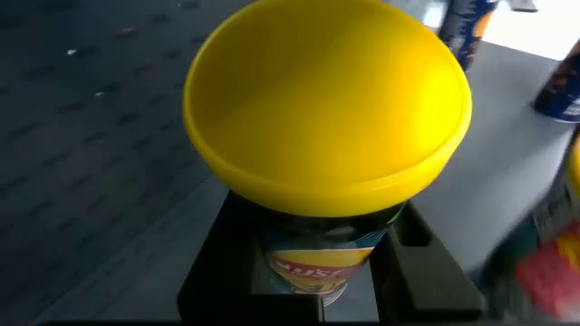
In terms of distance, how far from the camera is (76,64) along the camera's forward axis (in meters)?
0.193

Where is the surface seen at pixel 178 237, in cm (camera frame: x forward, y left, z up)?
(32.4, 12.4, -7.5)

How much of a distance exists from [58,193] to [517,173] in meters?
0.461

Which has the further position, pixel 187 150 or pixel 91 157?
pixel 187 150

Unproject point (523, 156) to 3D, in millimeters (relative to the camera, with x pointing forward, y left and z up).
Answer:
(365, -290, 18)

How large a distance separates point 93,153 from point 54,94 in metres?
0.050

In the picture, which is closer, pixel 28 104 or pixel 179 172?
pixel 28 104

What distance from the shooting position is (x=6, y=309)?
221mm

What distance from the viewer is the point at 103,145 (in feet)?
0.744

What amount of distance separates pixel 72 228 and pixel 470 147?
44.4cm

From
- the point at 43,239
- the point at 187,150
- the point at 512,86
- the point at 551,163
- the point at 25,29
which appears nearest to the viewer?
the point at 25,29

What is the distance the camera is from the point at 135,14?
0.209 m

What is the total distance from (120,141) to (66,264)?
4.41 inches

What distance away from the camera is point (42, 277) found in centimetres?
23.1

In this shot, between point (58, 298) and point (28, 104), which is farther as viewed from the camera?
point (58, 298)

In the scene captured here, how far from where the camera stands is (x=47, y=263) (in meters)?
0.230

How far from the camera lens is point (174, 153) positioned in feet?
0.917

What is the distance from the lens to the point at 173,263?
1.012 ft

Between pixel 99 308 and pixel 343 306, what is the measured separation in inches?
9.08

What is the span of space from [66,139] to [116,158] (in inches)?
1.50

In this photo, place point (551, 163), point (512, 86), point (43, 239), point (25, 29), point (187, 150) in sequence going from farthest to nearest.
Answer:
point (512, 86) → point (551, 163) → point (187, 150) → point (43, 239) → point (25, 29)

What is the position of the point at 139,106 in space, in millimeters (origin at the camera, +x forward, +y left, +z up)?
(237, 123, 52)

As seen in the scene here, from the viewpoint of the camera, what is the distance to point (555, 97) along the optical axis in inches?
15.33
